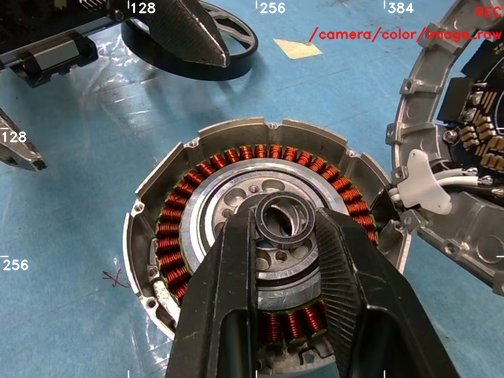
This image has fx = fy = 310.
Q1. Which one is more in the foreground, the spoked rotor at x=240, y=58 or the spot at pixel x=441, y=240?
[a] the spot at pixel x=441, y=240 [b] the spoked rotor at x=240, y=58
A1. a

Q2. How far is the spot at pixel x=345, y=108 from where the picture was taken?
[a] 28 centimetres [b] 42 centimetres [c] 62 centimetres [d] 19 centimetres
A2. d

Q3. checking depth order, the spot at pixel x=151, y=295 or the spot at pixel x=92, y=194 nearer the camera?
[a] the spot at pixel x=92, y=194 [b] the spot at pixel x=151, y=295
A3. b

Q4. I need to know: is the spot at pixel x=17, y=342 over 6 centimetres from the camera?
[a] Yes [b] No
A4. a

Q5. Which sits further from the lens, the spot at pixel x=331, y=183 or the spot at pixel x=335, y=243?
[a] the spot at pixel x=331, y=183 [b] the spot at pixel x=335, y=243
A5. a

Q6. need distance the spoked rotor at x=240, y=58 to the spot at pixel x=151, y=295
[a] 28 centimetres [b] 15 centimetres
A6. b

